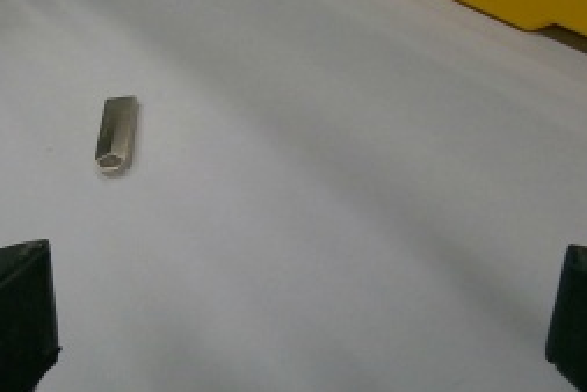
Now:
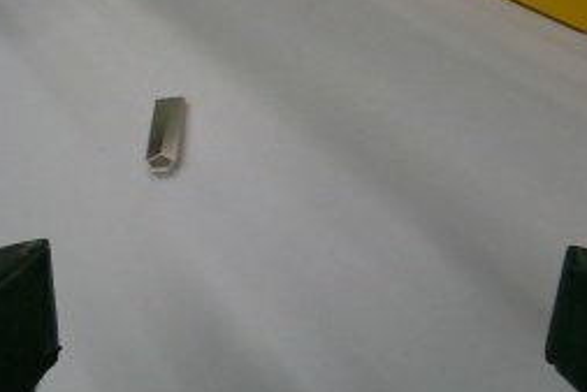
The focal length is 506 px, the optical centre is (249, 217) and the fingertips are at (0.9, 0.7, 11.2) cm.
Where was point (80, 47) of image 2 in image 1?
[29, 49]
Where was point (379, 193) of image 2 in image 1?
[339, 192]
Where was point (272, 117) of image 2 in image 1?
[226, 115]
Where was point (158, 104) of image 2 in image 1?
[108, 103]
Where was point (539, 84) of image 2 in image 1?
[486, 81]
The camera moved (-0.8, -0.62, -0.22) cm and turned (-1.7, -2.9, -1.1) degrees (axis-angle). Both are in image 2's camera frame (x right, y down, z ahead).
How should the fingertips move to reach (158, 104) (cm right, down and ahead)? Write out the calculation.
Same point in image 1: (108, 103)
Lens distortion: small
Corrected for the turn = (108, 103) rotated by (1.7, 2.9, 1.1) degrees = (137, 86)
Shift in x = 137 - 158 = -21 px
Pixels from centre = 137 - 249 = -112 px
Depth = (focal length · move right - pixels from centre · move ahead) / shift = (506 · (-0.8) - (-112) · (-0.22)) / (-21) = (-404.8 - 24.64) / (-21) = -429.44 / (-21) = 20.4 cm
Right of the camera = (x - centre x) · depth / focal length = (158 - 249) · 20.4 / 506 = -3.7 cm
Down from the camera = (y - centre y) · depth / focal length = (104 - 217) · 20.4 / 506 = -4.6 cm
Offset = (right, down, depth) - fingertips = (-3.7, -4.6, 20.4) - (0.9, 0.7, 11.2) = (-4.6, -5.3, 9.2) cm
Would the fingertips close on that exact spot? no
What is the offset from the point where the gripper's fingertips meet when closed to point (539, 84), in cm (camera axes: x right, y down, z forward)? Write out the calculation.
Same point in image 1: (486, 81)
Lens distortion: small
Corrected for the turn = (486, 81) rotated by (1.7, 2.9, 1.1) degrees = (523, 66)
Shift in y = 66 - 84 = -18 px
Pixels from centre = 66 - 217 = -151 px
Depth = (focal length · move down - pixels from centre · move ahead) / shift = (506 · (-0.62) - (-151) · (-0.22)) / (-18) = (-313.72 - 33.22) / (-18) = -346.94 / (-18) = 19.3 cm
Right of the camera = (x - centre x) · depth / focal length = (539 - 249) · 19.3 / 506 = 11.1 cm
Down from the camera = (y - centre y) · depth / focal length = (84 - 217) · 19.3 / 506 = -5.1 cm
Offset = (right, down, depth) - fingertips = (11.1, -5.1, 19.3) - (0.9, 0.7, 11.2) = (10.2, -5.8, 8.1) cm
Would the fingertips close on that exact spot? no
